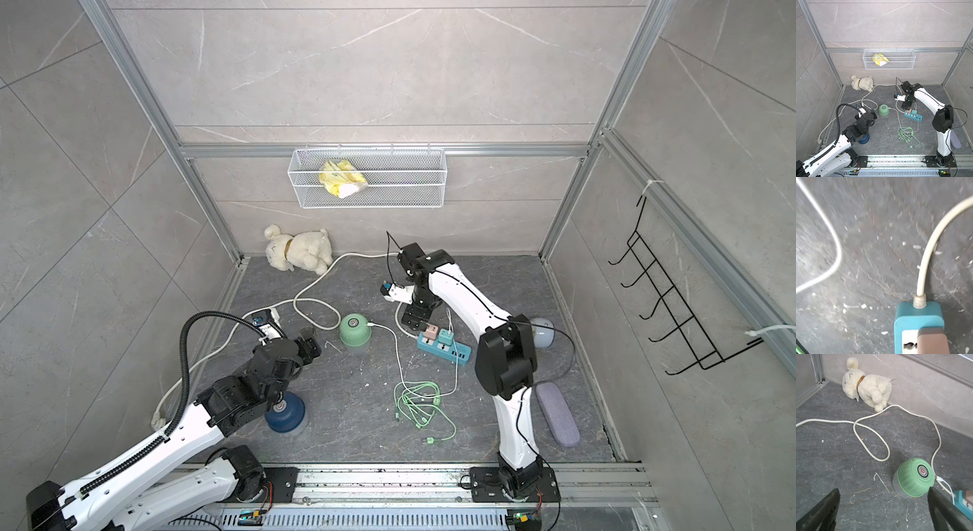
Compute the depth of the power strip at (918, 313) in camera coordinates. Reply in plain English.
Somewhere near 179 millimetres.
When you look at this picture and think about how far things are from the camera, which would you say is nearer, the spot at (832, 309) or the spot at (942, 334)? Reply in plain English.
The spot at (942, 334), it seems.
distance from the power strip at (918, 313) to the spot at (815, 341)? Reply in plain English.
Somewhere around 121 millimetres.
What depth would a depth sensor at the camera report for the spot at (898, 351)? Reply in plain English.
Roughly 187 millimetres.
